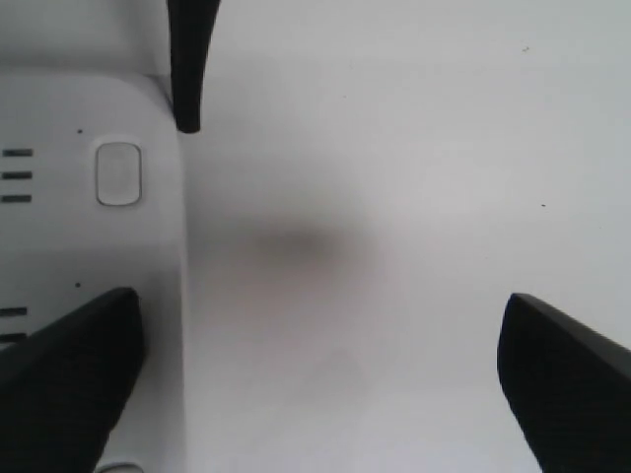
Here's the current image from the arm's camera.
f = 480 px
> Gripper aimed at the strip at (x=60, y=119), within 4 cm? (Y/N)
N
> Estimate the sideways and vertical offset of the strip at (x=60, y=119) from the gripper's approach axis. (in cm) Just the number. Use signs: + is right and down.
-7.0, -5.2
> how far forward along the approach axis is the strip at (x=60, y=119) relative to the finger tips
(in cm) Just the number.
3.3
